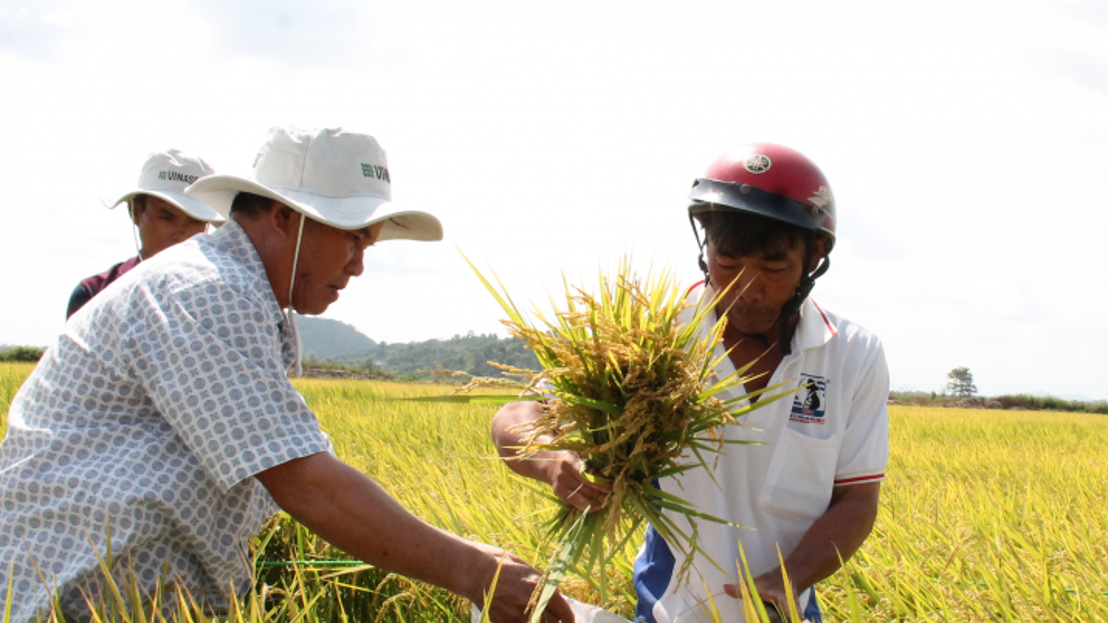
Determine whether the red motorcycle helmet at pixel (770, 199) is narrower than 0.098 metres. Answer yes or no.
no
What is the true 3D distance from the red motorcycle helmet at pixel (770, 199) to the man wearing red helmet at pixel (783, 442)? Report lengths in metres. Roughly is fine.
0.45 metres
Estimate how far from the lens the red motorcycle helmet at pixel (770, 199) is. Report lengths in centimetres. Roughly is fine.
178 centimetres
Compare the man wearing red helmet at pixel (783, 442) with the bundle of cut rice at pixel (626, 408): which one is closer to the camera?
the bundle of cut rice
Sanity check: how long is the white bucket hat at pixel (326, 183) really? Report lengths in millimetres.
394 millimetres
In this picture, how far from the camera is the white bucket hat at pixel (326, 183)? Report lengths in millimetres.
1854 millimetres
